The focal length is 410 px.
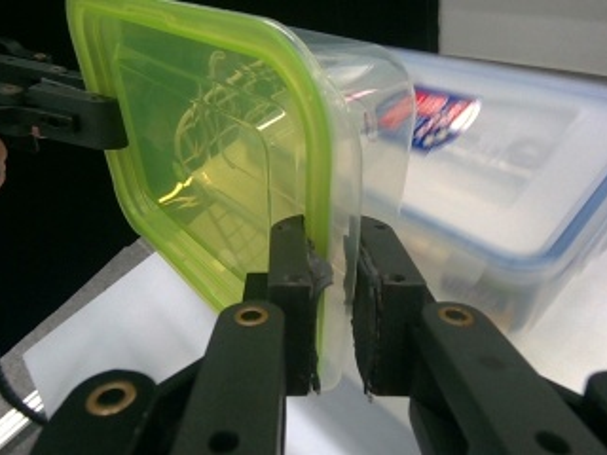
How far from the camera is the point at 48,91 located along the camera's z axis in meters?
0.173

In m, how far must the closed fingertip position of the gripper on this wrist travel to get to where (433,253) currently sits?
0.080

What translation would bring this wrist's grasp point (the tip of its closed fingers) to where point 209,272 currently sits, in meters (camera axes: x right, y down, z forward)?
(-0.052, 0.015, 0.089)

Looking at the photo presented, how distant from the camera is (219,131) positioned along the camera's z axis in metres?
0.165

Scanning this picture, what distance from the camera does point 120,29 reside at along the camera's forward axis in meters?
0.170

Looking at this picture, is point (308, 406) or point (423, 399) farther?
point (308, 406)

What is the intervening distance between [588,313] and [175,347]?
0.439 meters

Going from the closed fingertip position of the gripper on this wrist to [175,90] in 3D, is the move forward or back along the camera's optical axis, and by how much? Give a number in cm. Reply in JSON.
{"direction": "forward", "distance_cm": 5.4}

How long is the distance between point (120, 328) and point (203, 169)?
425 millimetres

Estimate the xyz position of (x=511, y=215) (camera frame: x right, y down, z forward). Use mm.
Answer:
(85, -5, 170)

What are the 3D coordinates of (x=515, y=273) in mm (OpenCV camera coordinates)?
(79, 17, 155)

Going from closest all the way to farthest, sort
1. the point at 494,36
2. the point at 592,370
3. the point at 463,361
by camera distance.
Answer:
the point at 463,361 < the point at 592,370 < the point at 494,36

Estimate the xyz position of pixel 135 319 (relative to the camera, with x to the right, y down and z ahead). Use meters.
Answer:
(-0.218, 0.120, 0.529)

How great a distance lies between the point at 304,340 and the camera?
2.98 inches

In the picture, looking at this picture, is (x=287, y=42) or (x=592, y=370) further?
(x=592, y=370)

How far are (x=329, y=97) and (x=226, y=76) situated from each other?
2.84 inches

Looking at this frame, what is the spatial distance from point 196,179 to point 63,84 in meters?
0.074

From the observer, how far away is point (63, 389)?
0.484 metres

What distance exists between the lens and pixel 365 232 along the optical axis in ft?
0.311

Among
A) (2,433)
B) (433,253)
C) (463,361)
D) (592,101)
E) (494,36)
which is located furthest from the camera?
(494,36)

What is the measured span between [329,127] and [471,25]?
2.031 metres

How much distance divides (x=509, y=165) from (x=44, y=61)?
0.768 feet

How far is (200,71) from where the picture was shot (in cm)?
15.1

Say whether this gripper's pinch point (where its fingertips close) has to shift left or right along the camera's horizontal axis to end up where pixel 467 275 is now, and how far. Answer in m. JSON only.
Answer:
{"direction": "right", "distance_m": 0.061}

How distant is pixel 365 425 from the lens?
1.244ft

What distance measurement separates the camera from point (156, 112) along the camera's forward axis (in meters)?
0.181

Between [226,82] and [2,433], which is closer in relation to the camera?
[226,82]
